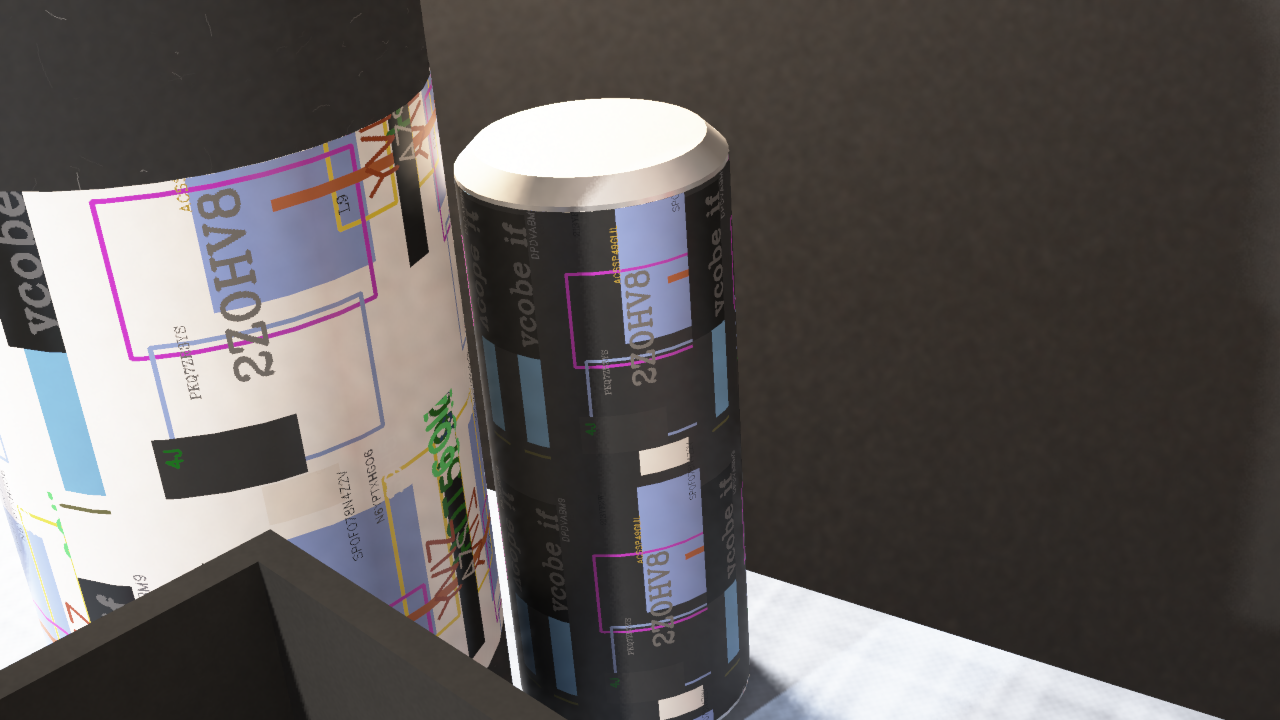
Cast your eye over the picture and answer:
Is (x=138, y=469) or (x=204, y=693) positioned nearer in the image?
(x=204, y=693)

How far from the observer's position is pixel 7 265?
0.220 m

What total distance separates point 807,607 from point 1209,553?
207 mm

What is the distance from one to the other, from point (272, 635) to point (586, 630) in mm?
121

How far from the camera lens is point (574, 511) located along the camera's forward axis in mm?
292

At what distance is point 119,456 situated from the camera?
23.2 centimetres

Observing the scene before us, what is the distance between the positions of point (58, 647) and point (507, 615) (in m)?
0.202

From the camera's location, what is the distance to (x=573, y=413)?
0.281 meters

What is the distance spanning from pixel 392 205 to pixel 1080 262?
309 mm

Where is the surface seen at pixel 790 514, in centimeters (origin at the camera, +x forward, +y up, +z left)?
(60.2, -6.3, -6.1)

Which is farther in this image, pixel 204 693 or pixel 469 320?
pixel 469 320

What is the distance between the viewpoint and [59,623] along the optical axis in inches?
10.23

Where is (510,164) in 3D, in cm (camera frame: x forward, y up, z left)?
(27.1, 3.6, 2.4)

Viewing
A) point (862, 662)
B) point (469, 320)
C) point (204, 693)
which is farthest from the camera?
point (469, 320)

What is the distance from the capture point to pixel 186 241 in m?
0.217

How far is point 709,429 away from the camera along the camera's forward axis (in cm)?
29.2

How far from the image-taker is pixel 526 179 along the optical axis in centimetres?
26.5

